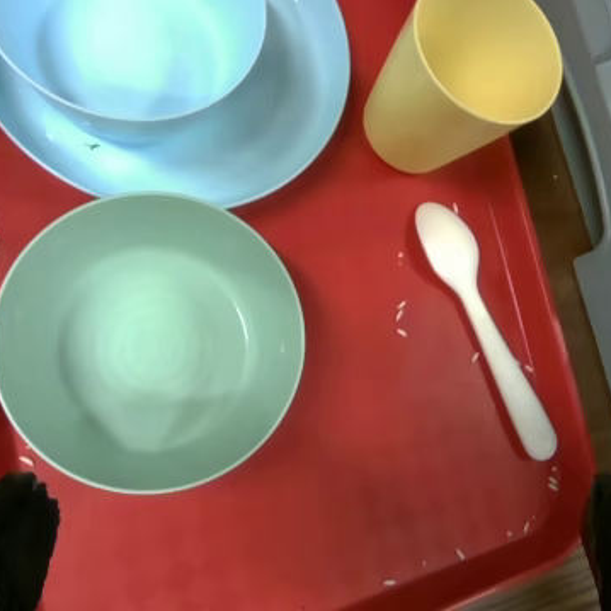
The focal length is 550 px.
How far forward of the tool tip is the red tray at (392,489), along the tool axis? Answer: Looks like 14.3cm.
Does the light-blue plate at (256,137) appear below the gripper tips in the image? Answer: No.
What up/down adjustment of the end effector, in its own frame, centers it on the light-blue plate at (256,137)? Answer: Shift 2.5cm up.
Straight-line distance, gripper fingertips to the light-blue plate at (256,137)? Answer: It measures 23.2cm.
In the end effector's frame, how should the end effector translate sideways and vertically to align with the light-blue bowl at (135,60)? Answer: It's 9.2cm left and 6.2cm up.
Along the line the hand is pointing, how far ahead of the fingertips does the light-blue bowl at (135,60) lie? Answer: About 23.2cm, forward only.
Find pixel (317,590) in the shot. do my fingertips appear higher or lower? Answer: In the shot, the fingertips appear higher than pixel (317,590).
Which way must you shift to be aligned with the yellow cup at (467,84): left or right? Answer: My answer: right.
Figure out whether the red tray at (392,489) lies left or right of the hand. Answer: The answer is right.
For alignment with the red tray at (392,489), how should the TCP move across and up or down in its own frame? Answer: It's 3.8cm right and 13.7cm down.
